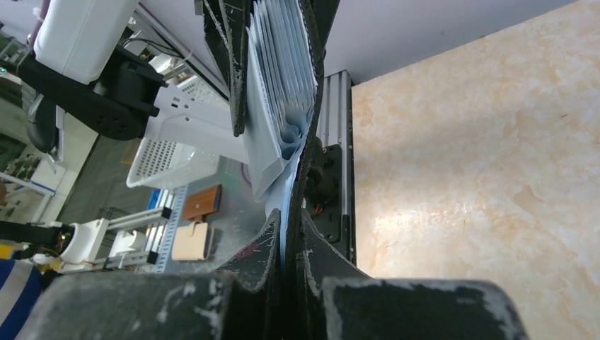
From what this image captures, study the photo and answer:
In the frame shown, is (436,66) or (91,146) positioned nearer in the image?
(436,66)

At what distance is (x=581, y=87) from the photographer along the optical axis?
0.426m

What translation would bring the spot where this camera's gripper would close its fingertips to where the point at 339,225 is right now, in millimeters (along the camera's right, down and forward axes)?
(71, 71, 377)

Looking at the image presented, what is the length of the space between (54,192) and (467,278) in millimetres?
4382

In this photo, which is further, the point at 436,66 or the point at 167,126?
the point at 436,66

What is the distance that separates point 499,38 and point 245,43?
0.587m

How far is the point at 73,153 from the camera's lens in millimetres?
3676

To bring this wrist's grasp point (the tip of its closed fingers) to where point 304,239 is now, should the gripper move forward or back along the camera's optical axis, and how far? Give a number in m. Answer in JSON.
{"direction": "back", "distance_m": 0.047}

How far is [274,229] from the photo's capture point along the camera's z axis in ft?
0.364

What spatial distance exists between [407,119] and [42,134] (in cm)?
60.8

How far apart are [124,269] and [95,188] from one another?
114.84 inches

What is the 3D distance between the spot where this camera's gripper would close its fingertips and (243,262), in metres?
0.067

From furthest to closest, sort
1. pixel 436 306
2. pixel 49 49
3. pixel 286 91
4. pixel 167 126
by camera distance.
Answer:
1. pixel 167 126
2. pixel 49 49
3. pixel 286 91
4. pixel 436 306

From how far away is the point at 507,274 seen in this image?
1.223ft

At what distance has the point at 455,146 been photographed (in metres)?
0.487

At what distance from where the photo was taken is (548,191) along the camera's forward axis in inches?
15.33

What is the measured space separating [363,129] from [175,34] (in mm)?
449

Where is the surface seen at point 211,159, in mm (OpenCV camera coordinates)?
(-218, -32, 754)

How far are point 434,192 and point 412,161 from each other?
6.8cm

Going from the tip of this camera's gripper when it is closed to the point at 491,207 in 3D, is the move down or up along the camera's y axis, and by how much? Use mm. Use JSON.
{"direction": "down", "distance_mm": 29}

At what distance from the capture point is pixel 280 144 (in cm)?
11.0

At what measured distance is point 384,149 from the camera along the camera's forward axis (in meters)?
0.558

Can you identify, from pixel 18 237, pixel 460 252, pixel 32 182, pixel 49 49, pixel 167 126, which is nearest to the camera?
pixel 49 49

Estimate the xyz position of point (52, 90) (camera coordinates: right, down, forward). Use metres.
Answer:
(-0.259, -0.085, 0.315)

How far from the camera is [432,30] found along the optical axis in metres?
0.610

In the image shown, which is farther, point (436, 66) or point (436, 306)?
point (436, 66)

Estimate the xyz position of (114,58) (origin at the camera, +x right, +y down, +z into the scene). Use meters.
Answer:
(-0.217, -0.133, 0.354)
